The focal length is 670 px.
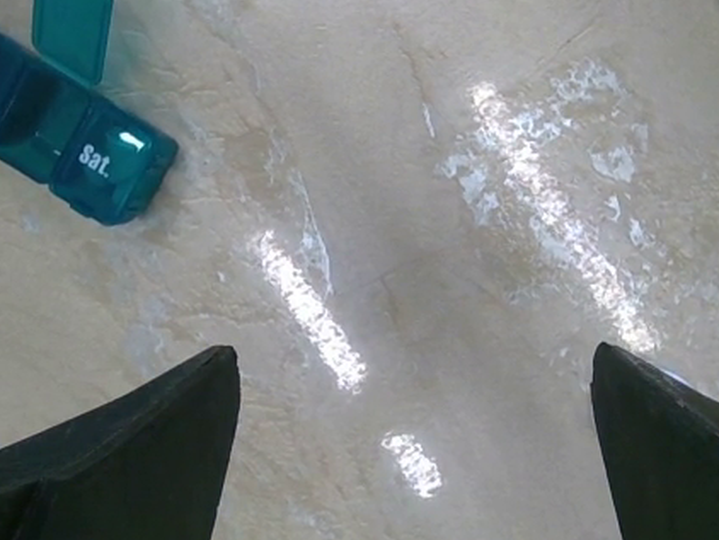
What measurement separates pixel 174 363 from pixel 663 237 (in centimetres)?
19.9

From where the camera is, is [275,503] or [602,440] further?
[275,503]

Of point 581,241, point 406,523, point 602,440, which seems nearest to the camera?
point 602,440

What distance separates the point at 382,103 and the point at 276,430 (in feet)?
0.447

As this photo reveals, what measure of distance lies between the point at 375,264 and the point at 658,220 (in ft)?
0.357

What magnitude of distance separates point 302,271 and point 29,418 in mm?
133

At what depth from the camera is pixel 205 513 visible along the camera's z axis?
0.417 ft

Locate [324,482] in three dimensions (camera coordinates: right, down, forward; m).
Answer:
(-0.014, 0.087, 0.274)

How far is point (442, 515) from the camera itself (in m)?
0.268

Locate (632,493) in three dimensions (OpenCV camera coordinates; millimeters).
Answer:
(49, 40, 116)

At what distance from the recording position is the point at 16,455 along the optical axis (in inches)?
3.52

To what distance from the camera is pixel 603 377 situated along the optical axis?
136 mm

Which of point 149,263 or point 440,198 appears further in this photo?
point 149,263

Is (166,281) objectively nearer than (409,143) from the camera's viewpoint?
No

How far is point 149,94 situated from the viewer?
26.9 centimetres

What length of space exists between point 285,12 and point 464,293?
0.415 ft

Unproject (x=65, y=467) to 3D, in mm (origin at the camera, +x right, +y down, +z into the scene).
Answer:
(-36, 24, 84)

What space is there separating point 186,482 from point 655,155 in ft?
0.667

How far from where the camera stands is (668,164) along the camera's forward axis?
241 millimetres

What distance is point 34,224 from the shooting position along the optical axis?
0.281m

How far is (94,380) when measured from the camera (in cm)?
28.4

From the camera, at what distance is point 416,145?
0.255 m

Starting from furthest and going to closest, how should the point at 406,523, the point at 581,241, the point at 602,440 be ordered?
the point at 406,523, the point at 581,241, the point at 602,440
